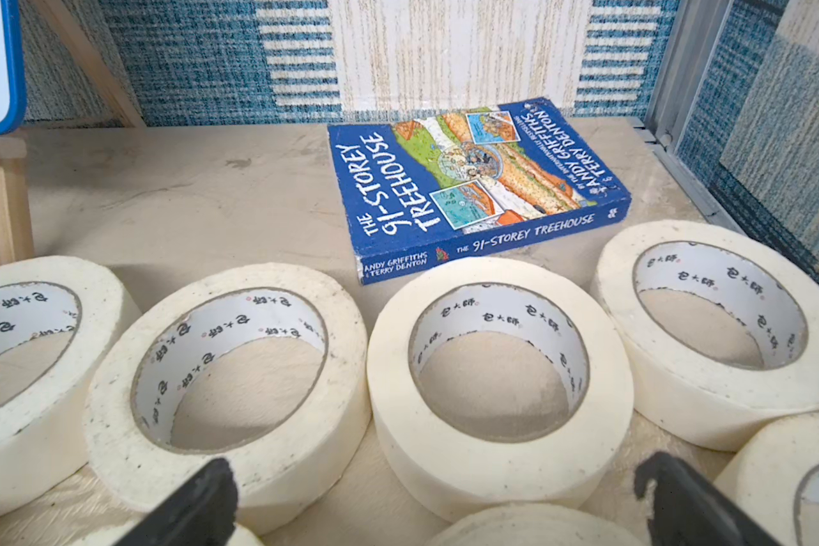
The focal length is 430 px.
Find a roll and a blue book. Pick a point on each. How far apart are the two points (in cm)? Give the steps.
Roll: at (708, 399), depth ≈ 18.3 cm
Blue book: at (466, 183), depth ≈ 31.0 cm
Difference across the image ≈ 14.0 cm
Depth difference = 31.0 - 18.3 = 12.7 cm
Total distance = sqrt(difference across the image^2 + depth difference^2) = sqrt(14.0^2 + 12.7^2) = 18.9 cm
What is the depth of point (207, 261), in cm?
28.9
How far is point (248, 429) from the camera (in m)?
0.206
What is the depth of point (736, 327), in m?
0.253
